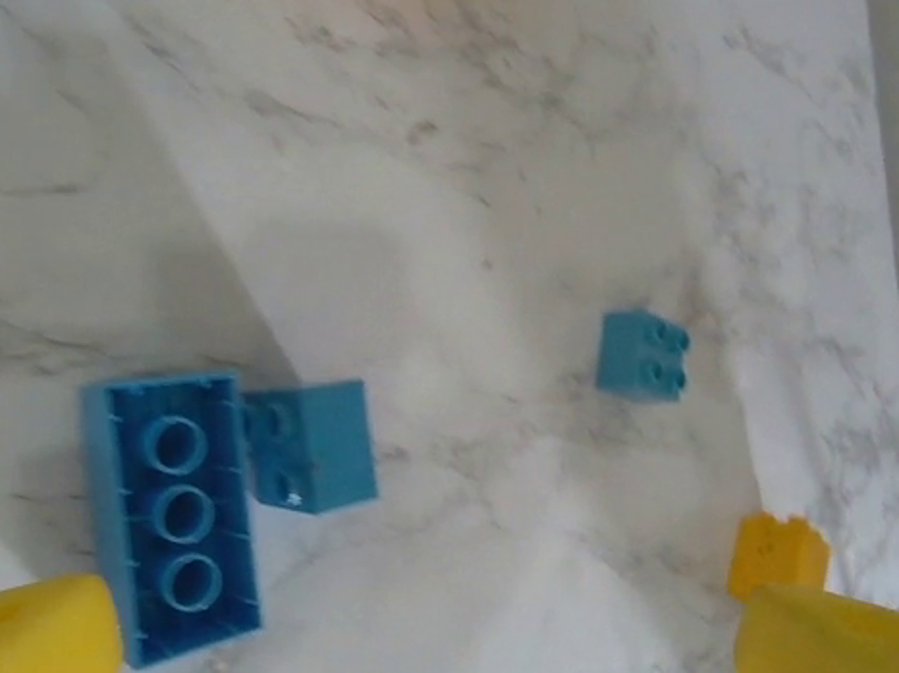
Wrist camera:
Query: Looking at the picture, what's the actual width of the small blue plastic brick seen at (163, 436) in inches?
Result: The small blue plastic brick seen at (163, 436) has a width of 1.3 inches.
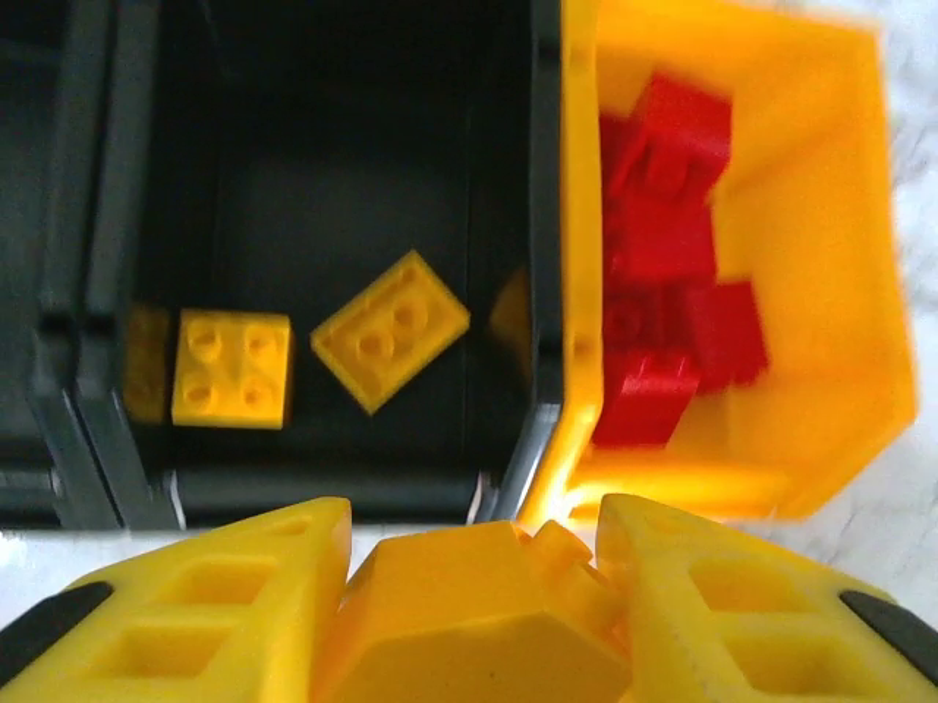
Query: Looking at the picture, what's the actual width of the yellow lego seen at (396, 328) in inches?
Result: The yellow lego seen at (396, 328) has a width of 1.3 inches.
